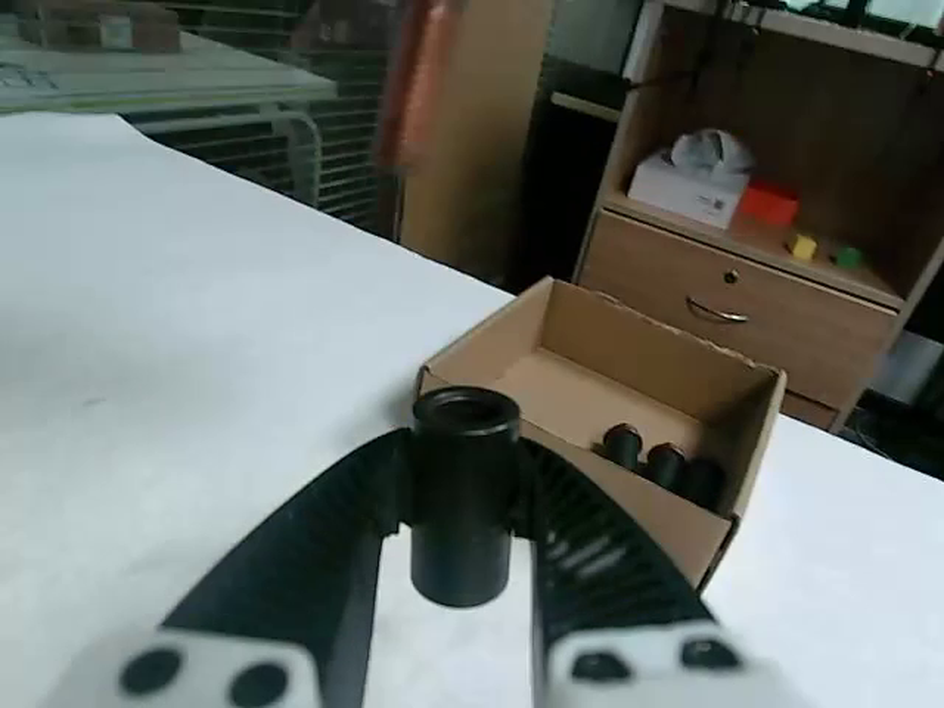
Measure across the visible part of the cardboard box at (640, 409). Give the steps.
Actual size ~ 15.9 cm
Edge pixels: (500, 310), (752, 488)
Apparent size = sqrt((752 - 500)**2 + (488 - 310)**2) = 309 px
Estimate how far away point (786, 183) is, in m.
1.294
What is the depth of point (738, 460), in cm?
34.1
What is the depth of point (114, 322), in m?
0.370
